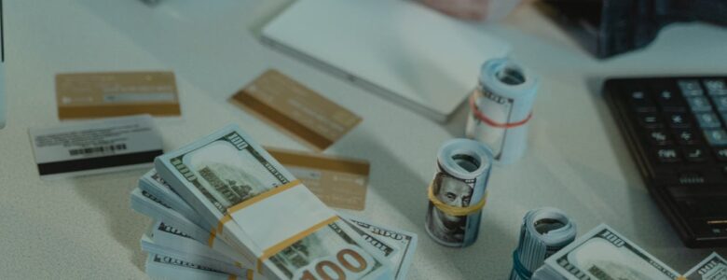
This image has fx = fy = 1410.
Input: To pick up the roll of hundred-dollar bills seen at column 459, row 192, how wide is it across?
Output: Best guess: 3.5 cm.
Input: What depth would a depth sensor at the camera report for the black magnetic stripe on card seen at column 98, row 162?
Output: Roughly 90.0 cm from the viewpoint.
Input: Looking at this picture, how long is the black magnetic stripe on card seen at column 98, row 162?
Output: It measures roughly 8.0 cm.
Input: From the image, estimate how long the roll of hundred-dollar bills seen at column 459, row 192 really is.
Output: That's around 6.5 cm.
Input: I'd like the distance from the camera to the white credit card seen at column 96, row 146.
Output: I'd estimate 90.6 cm.
